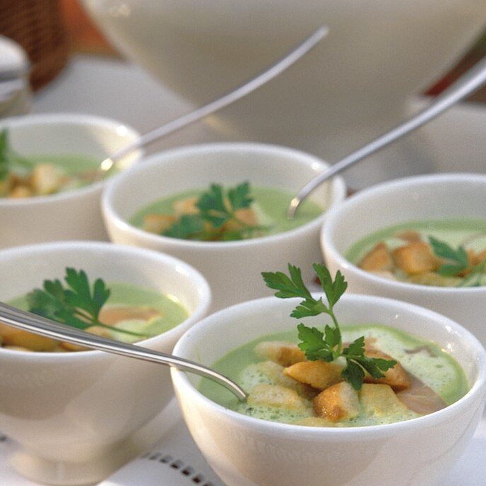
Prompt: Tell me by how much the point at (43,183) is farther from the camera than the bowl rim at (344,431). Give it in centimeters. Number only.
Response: 29.5

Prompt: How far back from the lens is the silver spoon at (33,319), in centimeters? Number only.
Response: 65.4

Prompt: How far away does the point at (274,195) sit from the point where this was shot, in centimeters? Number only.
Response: 86.2

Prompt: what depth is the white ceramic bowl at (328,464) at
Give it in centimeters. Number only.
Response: 59.3

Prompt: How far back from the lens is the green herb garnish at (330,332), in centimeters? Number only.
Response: 63.4

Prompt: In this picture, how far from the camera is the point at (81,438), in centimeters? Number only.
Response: 67.8

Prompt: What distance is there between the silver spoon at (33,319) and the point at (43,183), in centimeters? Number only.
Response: 23.8

